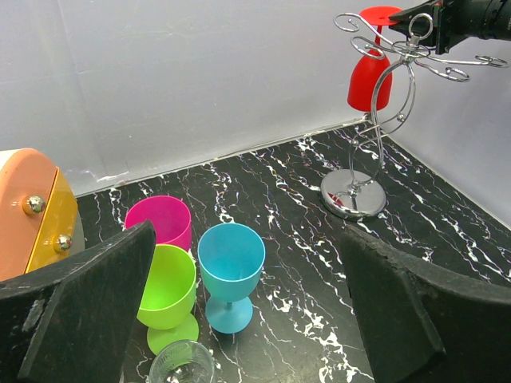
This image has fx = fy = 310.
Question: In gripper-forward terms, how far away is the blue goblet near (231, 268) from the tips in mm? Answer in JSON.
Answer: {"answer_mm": 123}

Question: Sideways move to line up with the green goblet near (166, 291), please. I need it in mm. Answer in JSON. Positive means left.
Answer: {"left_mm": 105}

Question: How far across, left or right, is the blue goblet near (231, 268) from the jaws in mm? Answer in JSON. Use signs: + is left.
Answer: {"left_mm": 26}

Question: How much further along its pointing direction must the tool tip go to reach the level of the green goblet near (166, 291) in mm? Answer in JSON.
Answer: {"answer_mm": 77}

